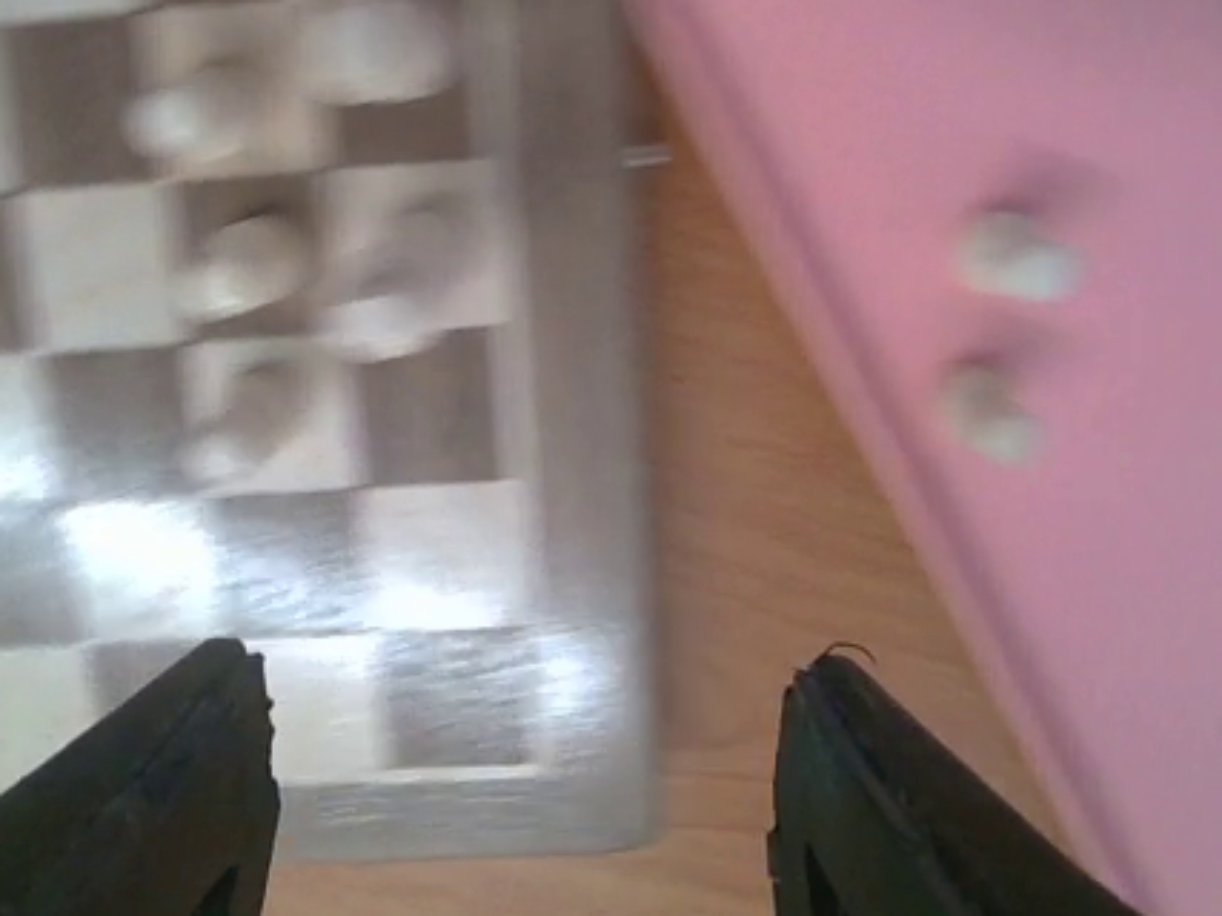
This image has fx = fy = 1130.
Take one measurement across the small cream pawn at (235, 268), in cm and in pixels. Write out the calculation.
True size ≈ 2.6 cm
Opposite edges: (179, 288), (307, 245)
Apparent size = √((307 - 179)² + (288 - 245)²) = 135 px
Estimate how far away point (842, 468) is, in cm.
23.8
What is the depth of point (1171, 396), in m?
0.228
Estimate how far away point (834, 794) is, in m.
0.080
